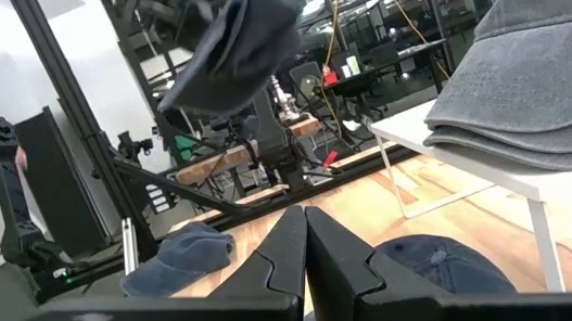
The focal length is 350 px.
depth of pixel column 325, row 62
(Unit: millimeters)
I'd estimate 3572 millimeters.
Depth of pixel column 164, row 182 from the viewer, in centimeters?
Approximately 79 centimeters.
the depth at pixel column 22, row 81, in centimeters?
About 285 centimeters from the camera.
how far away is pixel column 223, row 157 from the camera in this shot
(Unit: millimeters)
Looks like 1759 millimeters.
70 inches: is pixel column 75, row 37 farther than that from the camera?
Yes.
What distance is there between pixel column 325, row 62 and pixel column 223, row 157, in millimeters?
It comes to 2169 millimeters.
